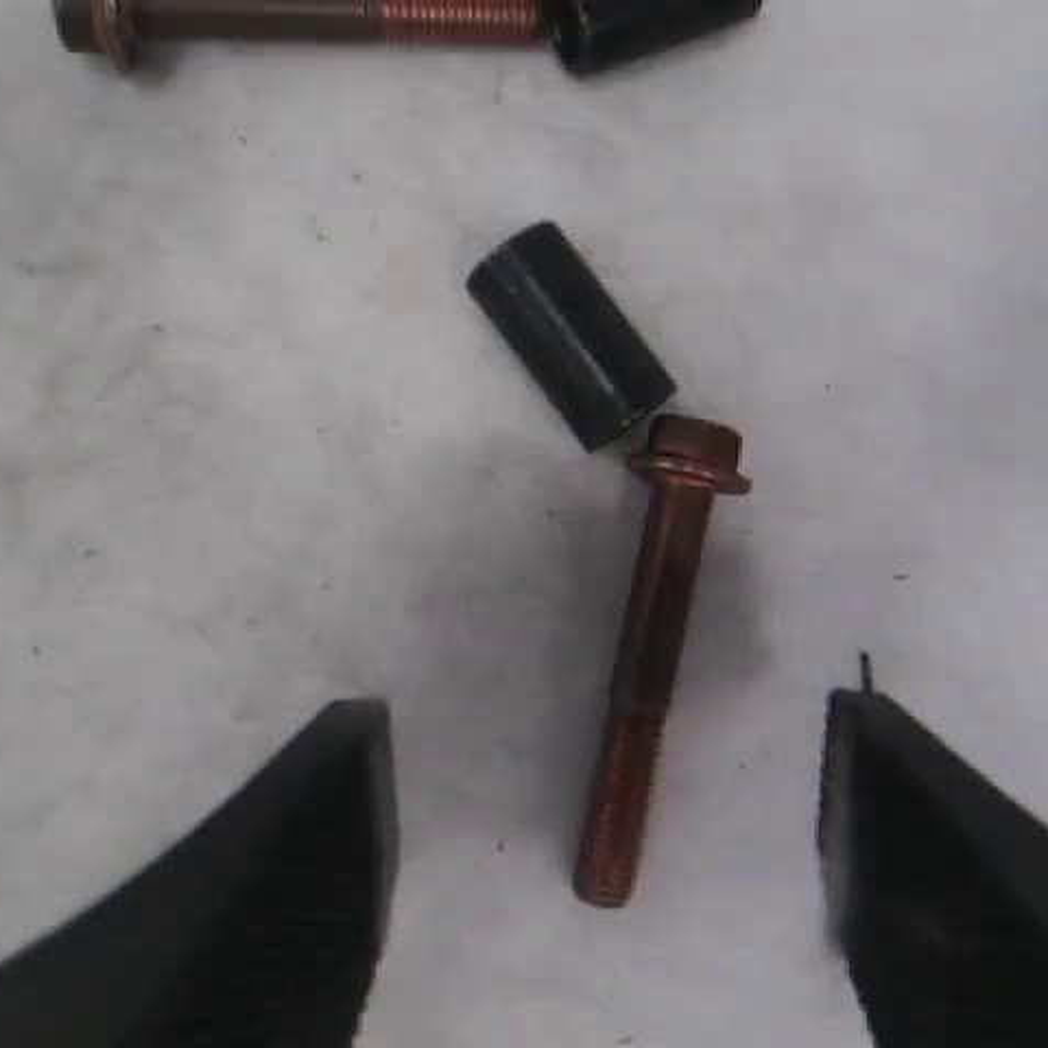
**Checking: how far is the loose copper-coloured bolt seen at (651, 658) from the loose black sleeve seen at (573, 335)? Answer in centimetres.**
Straight line: 5.1cm.

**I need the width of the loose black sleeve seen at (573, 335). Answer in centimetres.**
Something like 1.7cm.

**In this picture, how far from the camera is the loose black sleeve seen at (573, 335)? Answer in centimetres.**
Maybe 16.1cm.

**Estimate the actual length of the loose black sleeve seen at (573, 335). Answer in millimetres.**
It's 34mm long.

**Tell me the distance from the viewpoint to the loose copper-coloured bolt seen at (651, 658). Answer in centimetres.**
Somewhere near 16.3cm.

